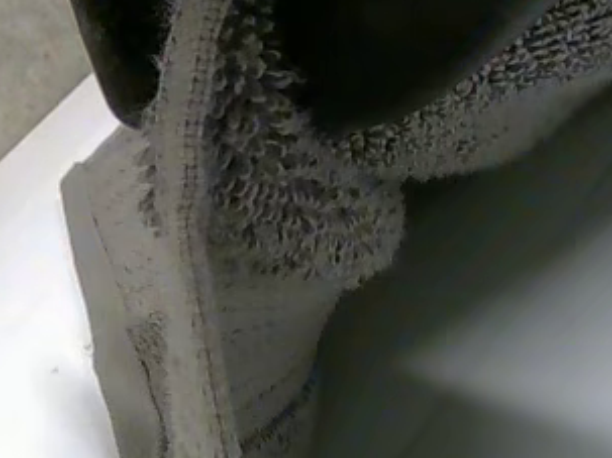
> By how much does the camera's distance to the spot at pixel x=53, y=79 exceed its distance to the spot at pixel x=35, y=178 (m)? Just the number.
0.096
> what is distance between the spot at pixel x=53, y=79 and the spot at pixel x=27, y=37
Report lengths in m. Just the number.
0.042
> Give me the direct distance from the spot at pixel x=39, y=109 to the spot at pixel x=35, y=178. Report lengths in m. Just the number.
0.116
> camera to the spot at pixel x=27, y=37 distance pls
Report lengths in m. Just the number.
0.642
> how far away is the spot at pixel x=39, y=109 from the camera in this shot
Report lengths in m. Just the number.
0.655
